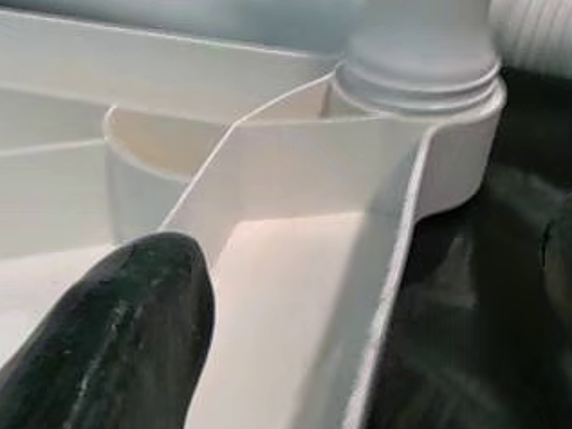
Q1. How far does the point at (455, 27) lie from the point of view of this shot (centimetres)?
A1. 20.7 centimetres

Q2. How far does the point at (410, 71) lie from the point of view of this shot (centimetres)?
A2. 21.1 centimetres

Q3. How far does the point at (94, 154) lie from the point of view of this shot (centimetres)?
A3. 19.5 centimetres

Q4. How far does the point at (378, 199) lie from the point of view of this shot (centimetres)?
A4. 21.7 centimetres

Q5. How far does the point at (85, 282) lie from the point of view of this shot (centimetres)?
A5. 8.2 centimetres

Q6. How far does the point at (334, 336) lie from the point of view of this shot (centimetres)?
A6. 17.9 centimetres

